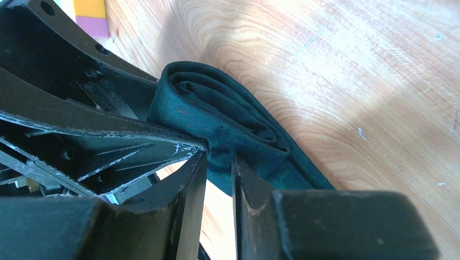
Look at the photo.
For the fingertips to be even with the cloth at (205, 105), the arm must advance 1.5 cm.
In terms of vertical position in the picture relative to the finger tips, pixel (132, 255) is further down.
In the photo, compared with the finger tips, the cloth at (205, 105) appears higher.
